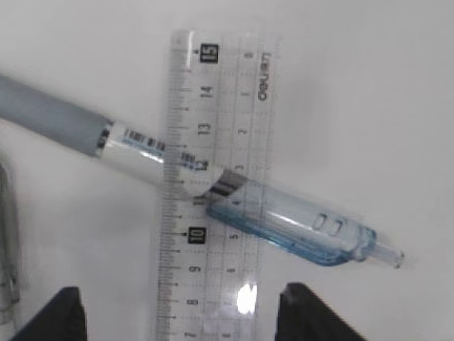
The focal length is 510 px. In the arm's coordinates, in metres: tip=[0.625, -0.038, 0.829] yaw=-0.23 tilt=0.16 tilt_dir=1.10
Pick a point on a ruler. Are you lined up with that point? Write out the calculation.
Ruler: at (214, 243)
Going straight down, the gripper lands at: (171, 244)
Error right in the image ~ 0.013 m
Error up in the image ~ 0.000 m
Image right, in the arm's axes = (cos(yaw), sin(yaw)) = (cos(-0.23), sin(-0.23)) = (0.974, -0.228)
Image up, in the arm's axes = (-sin(yaw), cos(yaw)) = (0.228, 0.974)
Move = error right * image right + error up * image up = 0.013 * (0.974, -0.228) + 0.000 * (0.228, 0.974) = (0.013, -0.003) m
Goal = tip + move = (0.625, -0.038) + (0.013, -0.003) = (0.638, -0.041) m
Length of the move = sqrt(0.013**2 + (-0.003)**2) = 0.013 m
Lined up (within 0.02 m)? 0.013 < 0.02, so yes
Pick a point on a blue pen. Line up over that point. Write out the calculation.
Blue pen: at (160, 158)
Going straight down, the gripper lands at: (171, 244)
Error right in the image ~ -0.002 m
Error up in the image ~ 0.027 m
Image right, in the arm's axes = (cos(yaw), sin(yaw)) = (cos(-0.23), sin(-0.23)) = (0.974, -0.228)
Image up, in the arm's axes = (-sin(yaw), cos(yaw)) = (0.228, 0.974)
Move = error right * image right + error up * image up = -0.002 * (0.974, -0.228) + 0.027 * (0.228, 0.974) = (0.004, 0.027) m
Goal = tip + move = (0.625, -0.038) + (0.004, 0.027) = (0.629, -0.011) m
Length of the move = sqrt(0.004**2 + 0.027**2) = 0.027 m
Lined up before moving (within 0.02 m)? 0.027 >= 0.02, so no
